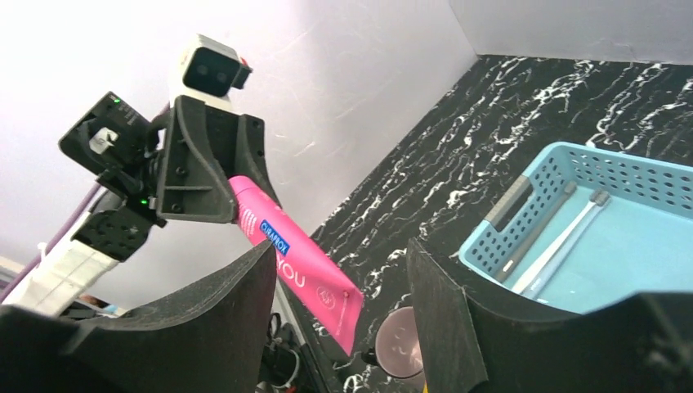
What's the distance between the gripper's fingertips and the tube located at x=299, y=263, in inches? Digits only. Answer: 2.2
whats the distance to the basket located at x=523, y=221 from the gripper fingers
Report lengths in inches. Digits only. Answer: 16.6
